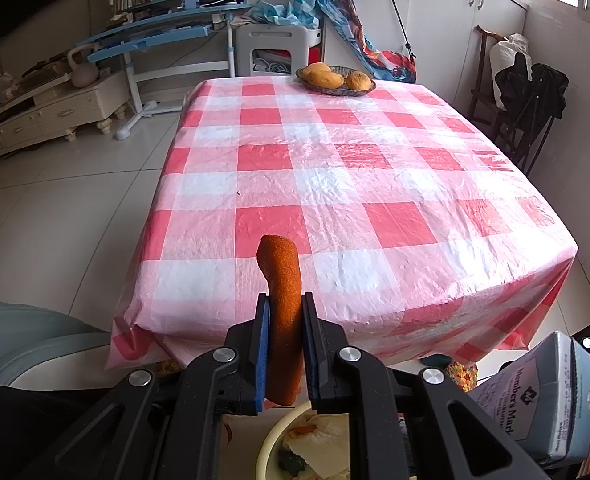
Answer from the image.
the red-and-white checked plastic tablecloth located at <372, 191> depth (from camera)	10.0 inches
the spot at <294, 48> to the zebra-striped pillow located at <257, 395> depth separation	no zebra-striped pillow visible
